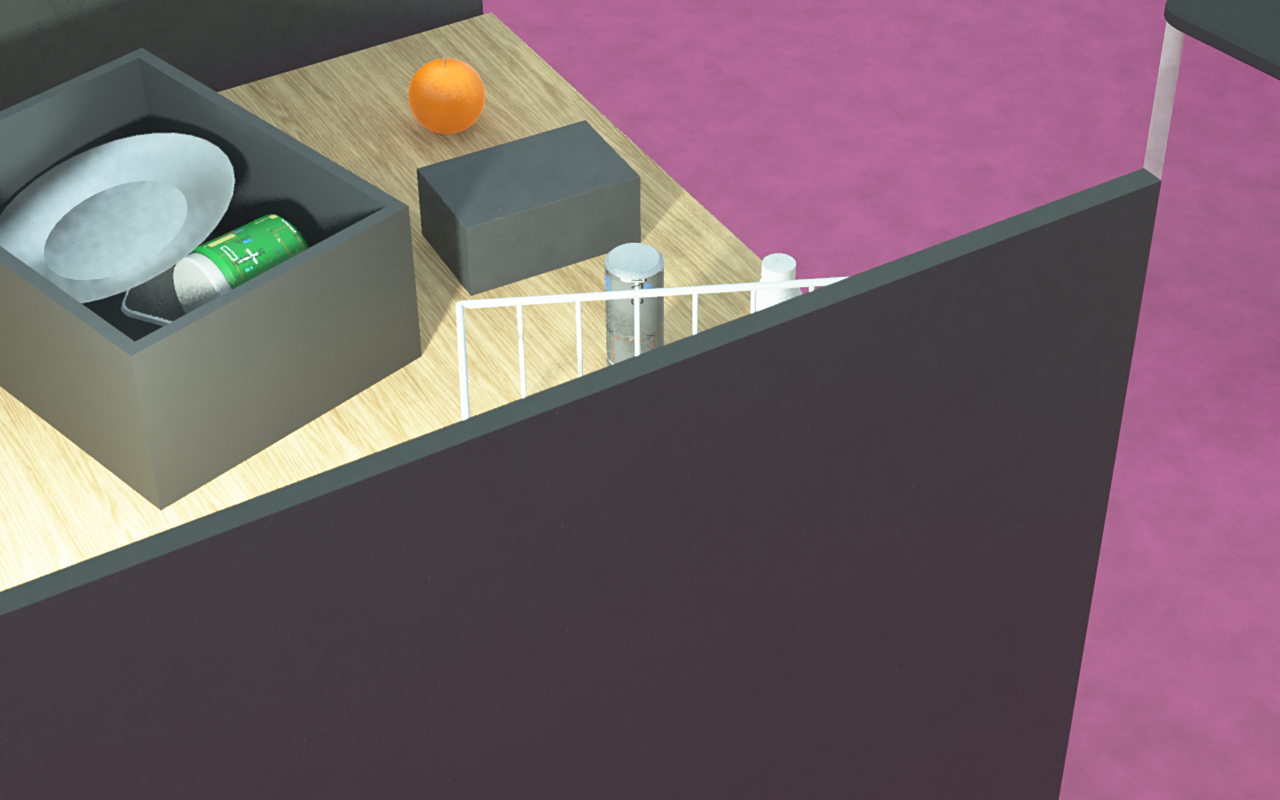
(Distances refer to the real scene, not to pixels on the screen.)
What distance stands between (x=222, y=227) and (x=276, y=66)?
0.371 meters

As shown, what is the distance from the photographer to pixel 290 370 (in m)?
1.979

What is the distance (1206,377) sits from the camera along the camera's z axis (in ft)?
10.633

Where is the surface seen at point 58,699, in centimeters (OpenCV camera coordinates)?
(-35.4, 18.2, 136.6)

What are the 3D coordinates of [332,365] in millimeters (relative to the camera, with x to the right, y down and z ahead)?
(-276, -31, 2017)

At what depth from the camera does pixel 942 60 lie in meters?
3.934

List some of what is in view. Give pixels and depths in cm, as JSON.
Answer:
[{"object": "plate", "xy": [119, 212], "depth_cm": 211.0}]

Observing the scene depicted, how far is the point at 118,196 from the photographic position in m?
2.130

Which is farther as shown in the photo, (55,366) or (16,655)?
(55,366)

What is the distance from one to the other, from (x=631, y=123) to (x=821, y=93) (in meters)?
0.339

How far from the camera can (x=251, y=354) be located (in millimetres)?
1934

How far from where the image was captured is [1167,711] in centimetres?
273.8

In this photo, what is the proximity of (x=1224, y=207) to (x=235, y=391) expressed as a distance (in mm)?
2100

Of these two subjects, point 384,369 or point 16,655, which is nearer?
point 16,655

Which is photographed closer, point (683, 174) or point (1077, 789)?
point (1077, 789)

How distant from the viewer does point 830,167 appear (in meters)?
3.674

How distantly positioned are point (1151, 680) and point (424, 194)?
1158mm

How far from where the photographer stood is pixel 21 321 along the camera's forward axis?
1.963m
